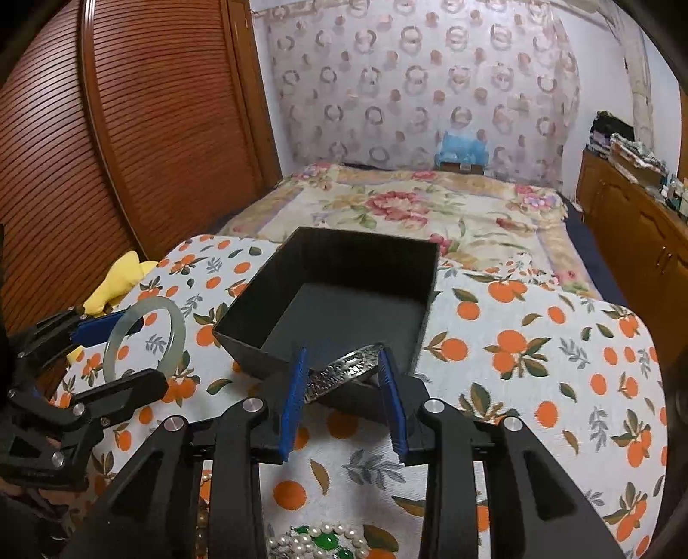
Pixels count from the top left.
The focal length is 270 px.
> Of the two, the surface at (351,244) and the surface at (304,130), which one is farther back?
surface at (304,130)
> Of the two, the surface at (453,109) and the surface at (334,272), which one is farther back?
surface at (453,109)
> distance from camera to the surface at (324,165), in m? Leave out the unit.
1.309
